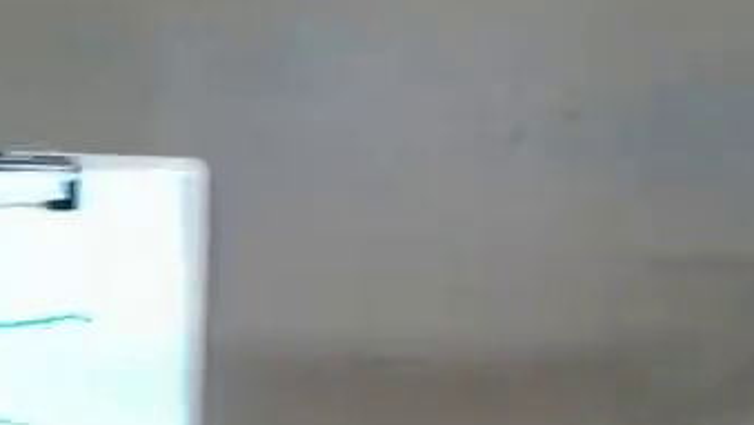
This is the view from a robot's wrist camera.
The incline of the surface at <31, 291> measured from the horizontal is 1°.
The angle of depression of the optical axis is 90°.
